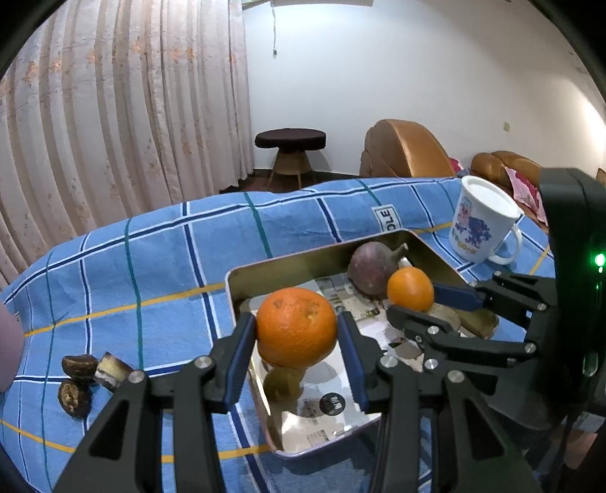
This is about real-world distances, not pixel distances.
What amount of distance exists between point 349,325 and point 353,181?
243 millimetres

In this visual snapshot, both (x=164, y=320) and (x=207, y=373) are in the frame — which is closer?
(x=207, y=373)

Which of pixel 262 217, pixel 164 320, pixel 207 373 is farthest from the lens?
pixel 262 217

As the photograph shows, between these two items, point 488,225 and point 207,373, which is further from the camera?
point 488,225

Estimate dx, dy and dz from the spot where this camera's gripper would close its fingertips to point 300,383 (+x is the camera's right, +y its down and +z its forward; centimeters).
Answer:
(0.3, 5.8, 2.5)

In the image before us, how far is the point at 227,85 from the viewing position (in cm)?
145.5

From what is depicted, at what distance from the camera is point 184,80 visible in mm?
1019

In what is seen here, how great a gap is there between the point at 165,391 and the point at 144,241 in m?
0.205

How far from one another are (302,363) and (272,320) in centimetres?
2.8

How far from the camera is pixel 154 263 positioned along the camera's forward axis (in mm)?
213

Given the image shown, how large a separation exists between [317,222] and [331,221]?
16mm

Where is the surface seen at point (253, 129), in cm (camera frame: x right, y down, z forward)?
(-44.9, -134.1, 208.8)

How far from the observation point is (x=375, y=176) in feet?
4.988

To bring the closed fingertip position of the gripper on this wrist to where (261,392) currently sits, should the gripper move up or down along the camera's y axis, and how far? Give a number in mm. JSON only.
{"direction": "down", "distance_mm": 41}

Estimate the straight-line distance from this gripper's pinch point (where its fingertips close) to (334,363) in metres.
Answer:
0.067

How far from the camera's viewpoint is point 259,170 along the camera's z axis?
2.330 meters

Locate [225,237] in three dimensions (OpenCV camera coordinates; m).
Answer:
(-0.073, -0.023, 0.231)

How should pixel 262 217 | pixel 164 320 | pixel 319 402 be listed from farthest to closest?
pixel 262 217 > pixel 164 320 > pixel 319 402

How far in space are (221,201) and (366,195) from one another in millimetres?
177

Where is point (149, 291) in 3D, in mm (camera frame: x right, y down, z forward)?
(-156, 34, 209)

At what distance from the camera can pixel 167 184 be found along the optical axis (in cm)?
114.4

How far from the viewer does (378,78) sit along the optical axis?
1.597 m

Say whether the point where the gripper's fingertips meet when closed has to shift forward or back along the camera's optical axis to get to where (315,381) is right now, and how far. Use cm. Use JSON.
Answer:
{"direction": "forward", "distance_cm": 2.7}

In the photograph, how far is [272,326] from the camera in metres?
0.110

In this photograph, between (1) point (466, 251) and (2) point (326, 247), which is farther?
(1) point (466, 251)

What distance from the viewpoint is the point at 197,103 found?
4.068 feet

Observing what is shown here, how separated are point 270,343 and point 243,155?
2254 millimetres
